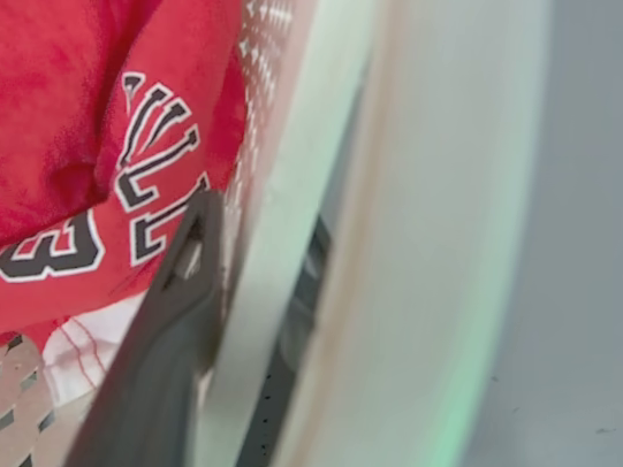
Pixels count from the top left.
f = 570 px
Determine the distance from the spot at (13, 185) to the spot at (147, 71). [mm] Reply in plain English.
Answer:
Approximately 55 mm.
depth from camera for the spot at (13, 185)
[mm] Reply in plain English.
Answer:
159 mm.
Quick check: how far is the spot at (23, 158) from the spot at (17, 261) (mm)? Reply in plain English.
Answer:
30 mm or so.
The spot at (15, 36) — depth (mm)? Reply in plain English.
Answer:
149 mm or so.
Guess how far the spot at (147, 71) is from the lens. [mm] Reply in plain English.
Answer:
Depth: 146 mm.
